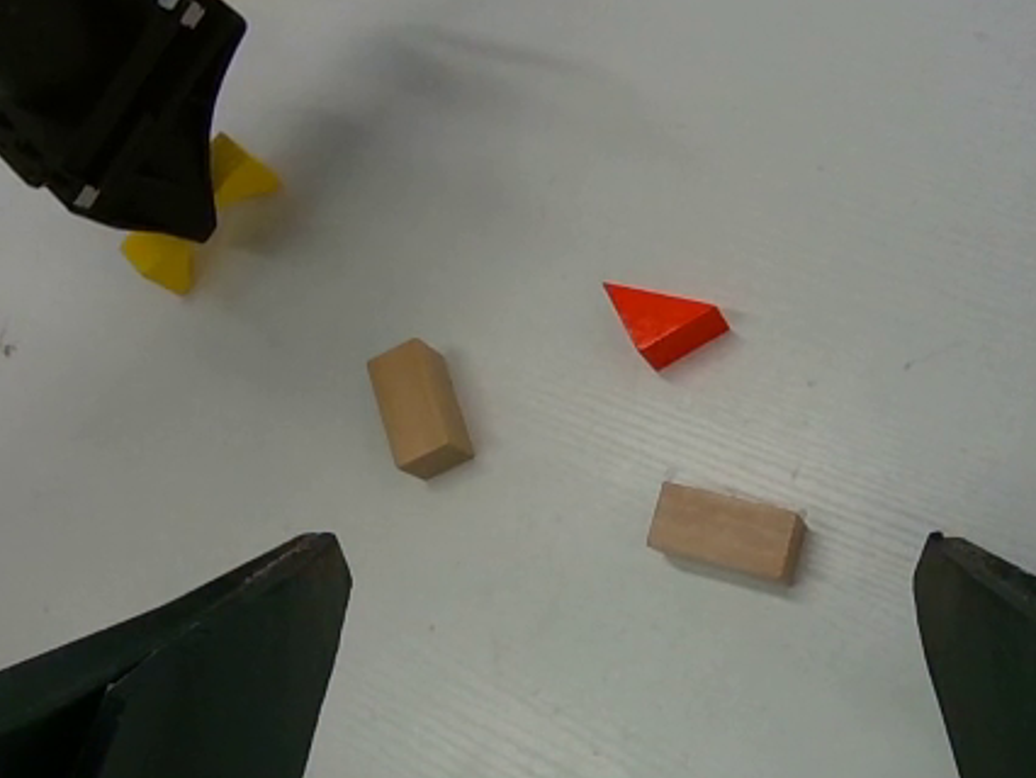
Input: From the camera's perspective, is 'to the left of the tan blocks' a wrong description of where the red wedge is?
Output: Yes.
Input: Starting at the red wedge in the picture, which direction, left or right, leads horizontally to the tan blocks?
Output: Left.
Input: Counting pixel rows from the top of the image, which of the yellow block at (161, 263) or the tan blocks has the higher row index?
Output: The tan blocks.
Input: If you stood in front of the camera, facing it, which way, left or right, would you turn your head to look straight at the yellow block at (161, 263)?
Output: Right.
